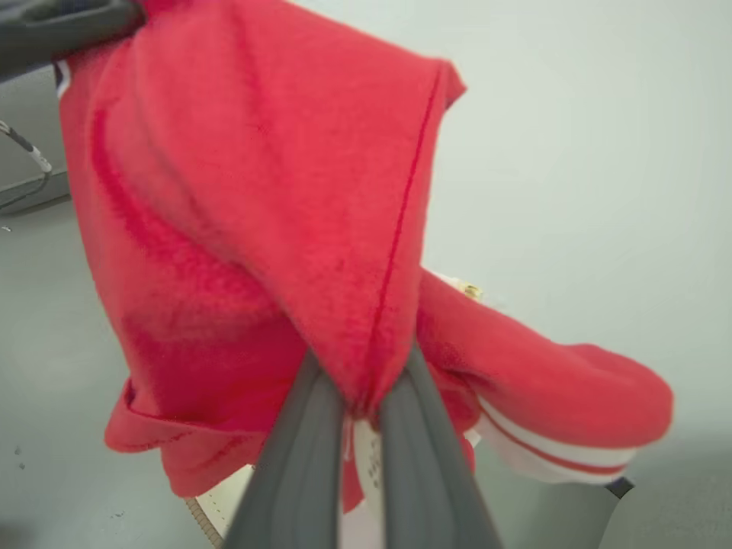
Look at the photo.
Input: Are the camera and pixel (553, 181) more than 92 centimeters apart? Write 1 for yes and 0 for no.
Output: 0
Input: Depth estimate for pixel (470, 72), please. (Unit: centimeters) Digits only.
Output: 50.9
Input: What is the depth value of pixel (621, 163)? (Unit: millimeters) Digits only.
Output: 410
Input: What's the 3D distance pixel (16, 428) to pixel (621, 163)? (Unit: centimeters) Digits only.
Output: 82.3
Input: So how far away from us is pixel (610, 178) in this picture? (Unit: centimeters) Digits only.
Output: 42.4
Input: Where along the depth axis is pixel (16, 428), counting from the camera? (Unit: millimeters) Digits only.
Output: 477
